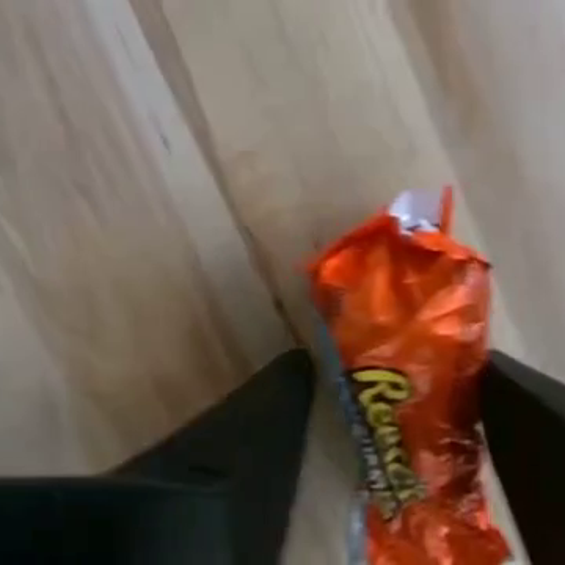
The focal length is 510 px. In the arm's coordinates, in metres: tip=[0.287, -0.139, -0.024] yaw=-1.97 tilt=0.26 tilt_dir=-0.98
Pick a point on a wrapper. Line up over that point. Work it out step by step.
Wrapper: at (371, 424)
Going straight down, the gripper lands at: (399, 370)
Error right in the picture: about -0.010 m
Error up in the picture: about -0.001 m
Picture right, in the arm's axes = (cos(yaw), sin(yaw)) = (cos(-1.97), sin(-1.97)) = (-0.389, -0.921)
Picture up, in the arm's axes = (-sin(yaw), cos(yaw)) = (0.921, -0.389)
Move = error right * picture right + error up * picture up = -0.010 * (-0.389, -0.921) + (-0.001) * (0.921, -0.389) = (0.003, 0.010) m
Target = tip + move = (0.287, -0.139) + (0.003, 0.010) = (0.290, -0.129) m
Distance to move = sqrt(0.003^2 + 0.010^2) = 0.010 m
Already lined up (within 0.02 m)? 0.010 < 0.02, so yes
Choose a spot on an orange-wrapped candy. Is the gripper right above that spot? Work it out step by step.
Orange-wrapped candy: at (404, 361)
Going straight down, the gripper lands at: (399, 370)
Error right in the picture: about -0.005 m
Error up in the picture: about 0.010 m
Picture right, in the arm's axes = (cos(yaw), sin(yaw)) = (cos(-1.97), sin(-1.97)) = (-0.389, -0.921)
Picture up, in the arm's axes = (-sin(yaw), cos(yaw)) = (0.921, -0.389)
Move = error right * picture right + error up * picture up = -0.005 * (-0.389, -0.921) + 0.010 * (0.921, -0.389) = (0.011, 0.001) m
Target = tip + move = (0.287, -0.139) + (0.011, 0.001) = (0.298, -0.138) m
Distance to move = sqrt(0.011^2 + 0.001^2) = 0.011 m
Lined up (within 0.02 m)? 0.011 < 0.02, so yes
